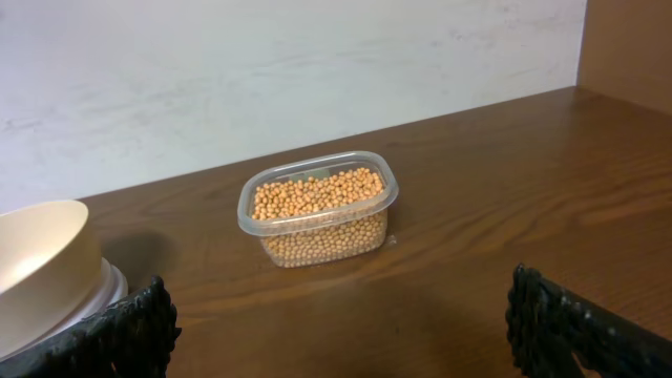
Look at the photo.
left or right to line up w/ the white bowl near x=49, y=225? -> left
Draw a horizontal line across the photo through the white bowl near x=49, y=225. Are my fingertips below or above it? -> below
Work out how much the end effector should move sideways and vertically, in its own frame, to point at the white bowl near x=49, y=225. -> 298 millimeters to the left and 112 millimeters down
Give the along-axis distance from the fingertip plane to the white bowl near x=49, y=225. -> 231 millimeters
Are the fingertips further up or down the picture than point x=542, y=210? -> down
